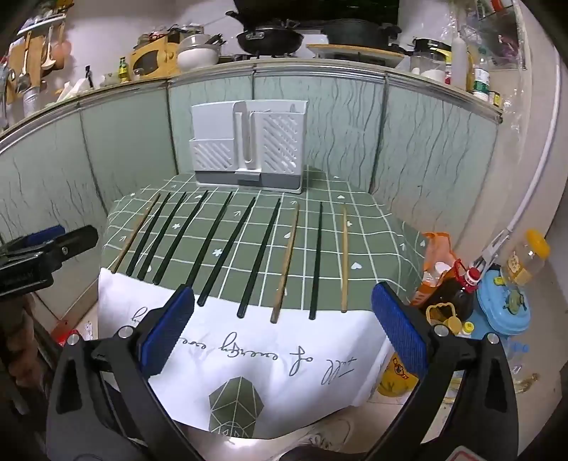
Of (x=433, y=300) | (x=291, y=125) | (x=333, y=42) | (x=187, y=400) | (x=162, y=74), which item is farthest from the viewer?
(x=162, y=74)

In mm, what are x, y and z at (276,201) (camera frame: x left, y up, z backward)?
(10, 47, -413)

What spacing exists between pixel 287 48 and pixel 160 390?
3.864ft

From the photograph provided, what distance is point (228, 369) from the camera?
0.547ft

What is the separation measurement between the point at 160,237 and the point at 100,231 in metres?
0.61

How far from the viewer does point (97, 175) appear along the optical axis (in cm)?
57.7

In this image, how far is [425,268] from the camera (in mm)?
598

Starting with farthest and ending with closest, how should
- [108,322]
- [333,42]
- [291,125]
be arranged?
[333,42] → [291,125] → [108,322]

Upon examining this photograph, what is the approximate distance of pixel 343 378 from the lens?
0.19 metres

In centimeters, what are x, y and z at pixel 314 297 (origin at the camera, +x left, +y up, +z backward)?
(-3.9, -8.3, -24.6)

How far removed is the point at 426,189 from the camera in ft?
2.07

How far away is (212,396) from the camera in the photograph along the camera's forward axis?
0.14m

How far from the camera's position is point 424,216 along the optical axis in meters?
0.68

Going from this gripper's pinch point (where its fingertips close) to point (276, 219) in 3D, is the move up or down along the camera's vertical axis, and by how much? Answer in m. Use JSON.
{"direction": "up", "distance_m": 0.049}

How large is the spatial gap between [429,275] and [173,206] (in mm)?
740

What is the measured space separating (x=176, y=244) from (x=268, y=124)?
0.26 meters

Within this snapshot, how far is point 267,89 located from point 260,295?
2.269 ft

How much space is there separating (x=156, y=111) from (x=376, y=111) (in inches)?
35.13

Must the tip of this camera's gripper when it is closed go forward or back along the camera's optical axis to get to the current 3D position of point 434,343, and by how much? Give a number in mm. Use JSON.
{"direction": "back", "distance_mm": 71}

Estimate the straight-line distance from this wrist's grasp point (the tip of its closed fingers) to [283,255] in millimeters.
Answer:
170

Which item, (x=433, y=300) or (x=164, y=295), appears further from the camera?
(x=433, y=300)

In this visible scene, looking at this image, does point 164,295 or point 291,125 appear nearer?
point 164,295

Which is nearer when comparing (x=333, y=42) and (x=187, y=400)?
(x=187, y=400)

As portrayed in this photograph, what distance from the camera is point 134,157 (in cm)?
73.1

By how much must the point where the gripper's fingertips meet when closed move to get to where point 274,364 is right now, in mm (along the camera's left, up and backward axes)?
(8, -92, -46)

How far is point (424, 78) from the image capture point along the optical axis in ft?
1.45

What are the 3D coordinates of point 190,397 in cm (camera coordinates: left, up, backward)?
(8.1, -15.3, -13.8)
